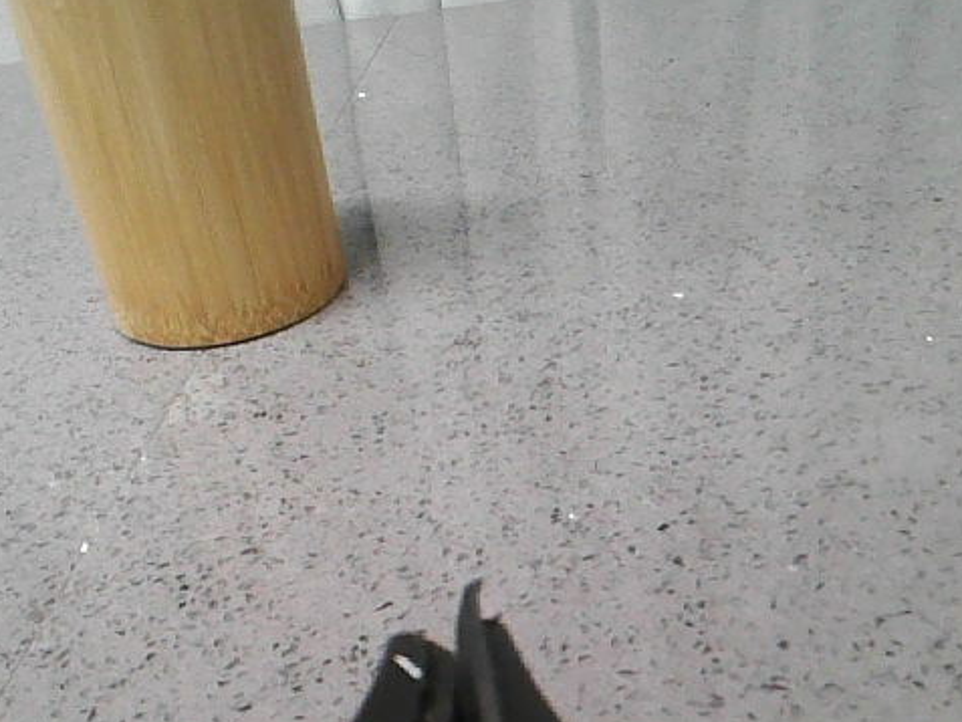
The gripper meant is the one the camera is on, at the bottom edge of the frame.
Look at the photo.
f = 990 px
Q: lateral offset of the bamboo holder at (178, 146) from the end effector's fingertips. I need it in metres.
0.075 to the left
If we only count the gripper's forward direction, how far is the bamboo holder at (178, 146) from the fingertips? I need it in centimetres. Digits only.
19.2
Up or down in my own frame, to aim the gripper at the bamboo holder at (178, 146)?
up
